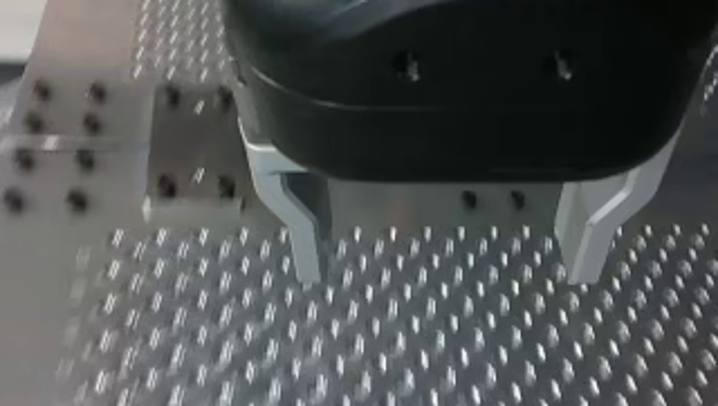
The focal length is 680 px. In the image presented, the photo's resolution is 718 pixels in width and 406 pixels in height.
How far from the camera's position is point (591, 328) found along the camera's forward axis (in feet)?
1.124

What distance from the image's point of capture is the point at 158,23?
0.485m

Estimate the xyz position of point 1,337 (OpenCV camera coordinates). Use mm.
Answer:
(-152, 57, 298)

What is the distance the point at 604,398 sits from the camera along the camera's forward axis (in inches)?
12.34

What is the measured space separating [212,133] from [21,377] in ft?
0.566

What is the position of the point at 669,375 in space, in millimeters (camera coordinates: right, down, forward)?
(154, 85, 327)

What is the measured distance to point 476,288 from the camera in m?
0.353

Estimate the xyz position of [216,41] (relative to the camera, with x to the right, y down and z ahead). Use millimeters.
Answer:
(-97, -111, 481)

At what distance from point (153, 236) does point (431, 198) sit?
0.507 ft

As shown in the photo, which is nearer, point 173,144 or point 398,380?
point 398,380

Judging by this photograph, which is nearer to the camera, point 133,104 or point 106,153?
point 106,153

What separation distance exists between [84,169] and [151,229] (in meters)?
0.058

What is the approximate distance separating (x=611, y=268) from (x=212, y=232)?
0.219 m

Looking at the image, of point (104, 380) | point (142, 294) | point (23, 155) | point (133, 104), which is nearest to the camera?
point (104, 380)

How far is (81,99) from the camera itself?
41.6cm

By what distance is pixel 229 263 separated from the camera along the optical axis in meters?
0.343

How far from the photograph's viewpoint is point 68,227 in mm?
346

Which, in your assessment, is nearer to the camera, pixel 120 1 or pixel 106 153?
pixel 106 153

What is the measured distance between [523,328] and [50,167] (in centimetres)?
26.2

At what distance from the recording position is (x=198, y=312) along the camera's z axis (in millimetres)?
320

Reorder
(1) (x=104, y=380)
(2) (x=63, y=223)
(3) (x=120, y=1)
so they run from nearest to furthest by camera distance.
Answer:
(1) (x=104, y=380)
(2) (x=63, y=223)
(3) (x=120, y=1)

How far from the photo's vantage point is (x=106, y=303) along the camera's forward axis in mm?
317

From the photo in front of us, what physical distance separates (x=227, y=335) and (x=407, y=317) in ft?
0.283
